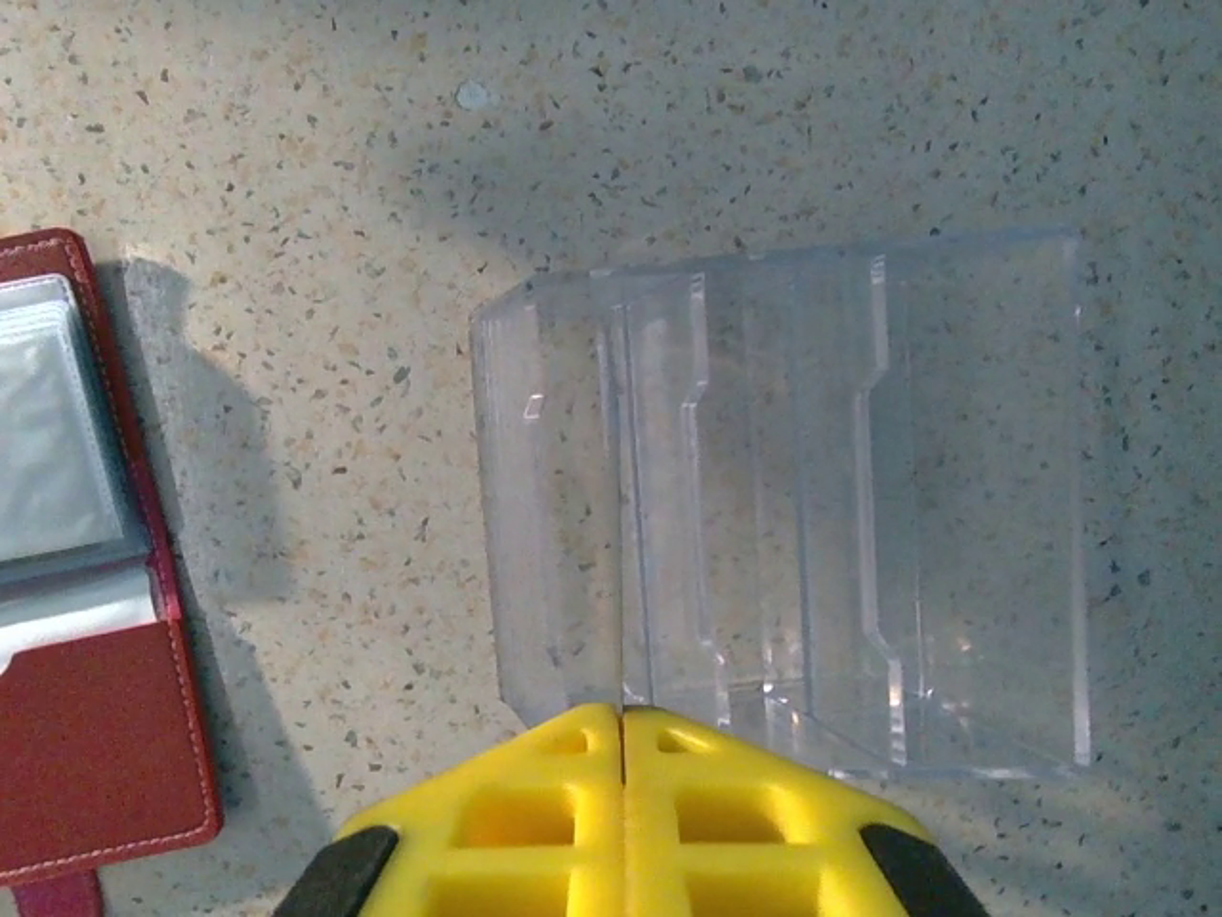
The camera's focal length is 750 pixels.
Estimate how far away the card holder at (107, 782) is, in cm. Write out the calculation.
Real span ≈ 13.5 cm
Opposite edges: (110, 329), (110, 862)
Span in the image = 862 − 329 = 533 px
Distance from the camera = focal length × real span / span in the image = 750 × 13.5 / 533 = 19.0 cm
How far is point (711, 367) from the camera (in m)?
0.194
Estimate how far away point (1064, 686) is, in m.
0.203
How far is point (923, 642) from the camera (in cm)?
20.1
